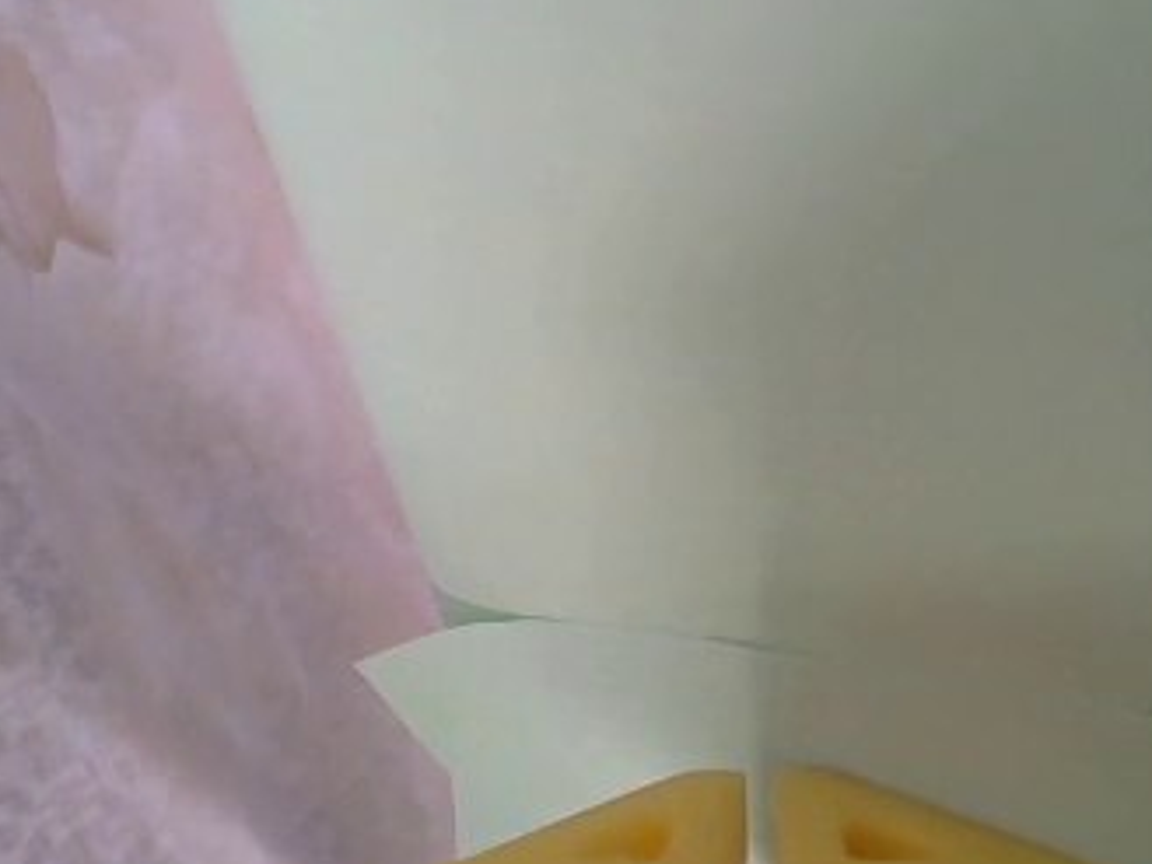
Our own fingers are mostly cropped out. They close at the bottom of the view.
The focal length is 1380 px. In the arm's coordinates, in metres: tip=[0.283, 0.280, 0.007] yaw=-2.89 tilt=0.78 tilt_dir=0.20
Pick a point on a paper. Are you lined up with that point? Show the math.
Paper: at (978, 36)
Where the gripper would land if lowered straight down: (768, 834)
Offset right in the image ≈ 0.016 m
Offset up in the image ≈ 0.057 m
Image right, in the arm's axes = (cos(yaw), sin(yaw)) = (cos(-2.89), sin(-2.89)) = (-0.969, -0.249)
Image up, in the arm's axes = (-sin(yaw), cos(yaw)) = (0.249, -0.969)
Move = offset right × image right + offset up × image up = 0.016 × (-0.969, -0.249) + 0.057 × (0.249, -0.969) = (-0.001, -0.059) m
Target = tip + move = (0.283, 0.280) + (-0.001, -0.059) = (0.282, 0.221) m
Length of the move = √((-0.001)² + (-0.059)²) = 0.059 m
Lined up (within 0.02 m)? 0.059 ≥ 0.02, so no
